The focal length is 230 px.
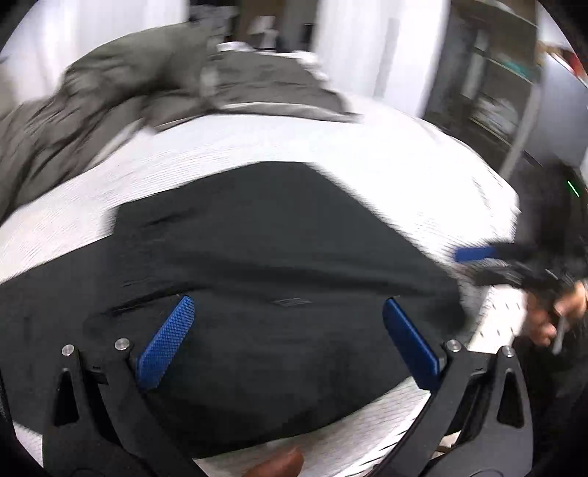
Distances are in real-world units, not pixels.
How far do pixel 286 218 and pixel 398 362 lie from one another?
199mm

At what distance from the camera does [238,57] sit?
73.9 cm

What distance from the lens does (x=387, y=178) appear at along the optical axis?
42.9 cm

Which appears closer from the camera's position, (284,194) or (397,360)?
(397,360)

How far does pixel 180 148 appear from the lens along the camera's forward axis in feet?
1.457

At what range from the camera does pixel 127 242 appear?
22.6cm

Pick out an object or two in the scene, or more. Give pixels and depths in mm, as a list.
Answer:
- black pants [264, 257]: 227 mm
- crumpled grey-green duvet [121, 91]: 452 mm
- white mattress [367, 146]: 531 mm

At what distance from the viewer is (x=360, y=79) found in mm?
1932

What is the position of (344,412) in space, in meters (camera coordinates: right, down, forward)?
(0.045, 0.136, 0.134)

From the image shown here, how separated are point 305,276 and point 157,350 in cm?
16.6

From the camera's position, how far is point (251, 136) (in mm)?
504

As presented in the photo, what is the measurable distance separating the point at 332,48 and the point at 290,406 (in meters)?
2.831

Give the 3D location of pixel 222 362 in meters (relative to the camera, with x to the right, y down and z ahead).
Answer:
(-0.047, 0.092, 0.145)

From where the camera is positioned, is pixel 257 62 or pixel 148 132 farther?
pixel 257 62

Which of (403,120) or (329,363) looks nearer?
(329,363)

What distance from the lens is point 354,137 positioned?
0.565 m

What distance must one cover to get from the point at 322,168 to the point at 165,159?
324 mm

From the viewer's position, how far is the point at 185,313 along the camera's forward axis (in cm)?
9.7
